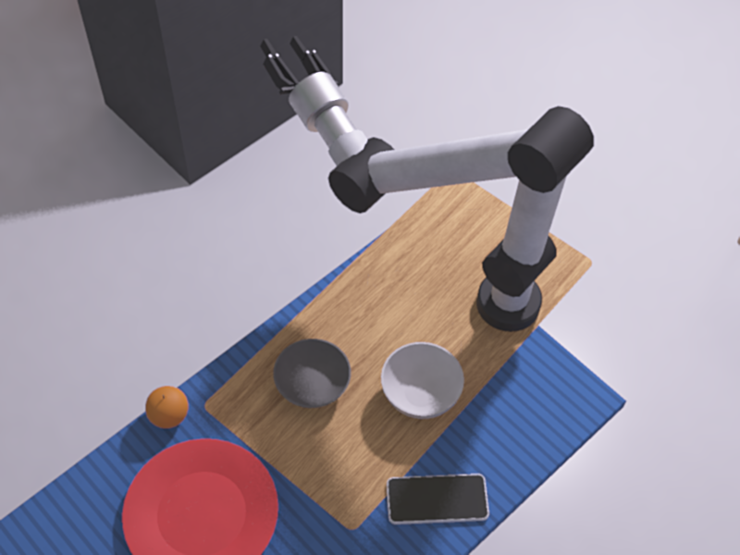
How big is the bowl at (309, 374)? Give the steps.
True size ≈ 12.6 cm
Edge pixels: (286, 398), (337, 347)
Size in pixels = √((337 − 286)² + (398 − 347)²) = 72 px
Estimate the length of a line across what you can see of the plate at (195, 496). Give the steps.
True size ≈ 23.8 cm
Edge pixels: (126, 496), (276, 496)
Size in pixels = 276 − 126 = 150 px
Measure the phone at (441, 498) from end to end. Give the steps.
True size ≈ 16.0 cm
Edge pixels: (388, 501), (487, 497)
Size in pixels = √((487 − 388)² + (501 − 497)²) = 99 px
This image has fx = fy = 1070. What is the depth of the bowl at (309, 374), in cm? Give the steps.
Distance = focal length × true size / size in pixels = 1070 × 12.6 / 72 = 187.2 cm
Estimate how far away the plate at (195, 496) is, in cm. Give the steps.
Distance = focal length × true size / size in pixels = 1070 × 23.8 / 150 = 169.8 cm
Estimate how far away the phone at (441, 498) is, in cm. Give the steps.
Distance = focal length × true size / size in pixels = 1070 × 16.0 / 99 = 172.9 cm
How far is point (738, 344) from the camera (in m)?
2.723
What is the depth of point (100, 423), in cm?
256.2
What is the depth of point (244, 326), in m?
2.718
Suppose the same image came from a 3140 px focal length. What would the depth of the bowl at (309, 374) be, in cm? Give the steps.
Distance = focal length × true size / size in pixels = 3140 × 12.6 / 72 = 549.5 cm
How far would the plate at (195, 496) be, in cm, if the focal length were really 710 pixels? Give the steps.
Distance = focal length × true size / size in pixels = 710 × 23.8 / 150 = 112.7 cm
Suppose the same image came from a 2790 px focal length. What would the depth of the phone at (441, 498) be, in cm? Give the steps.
Distance = focal length × true size / size in pixels = 2790 × 16.0 / 99 = 450.9 cm
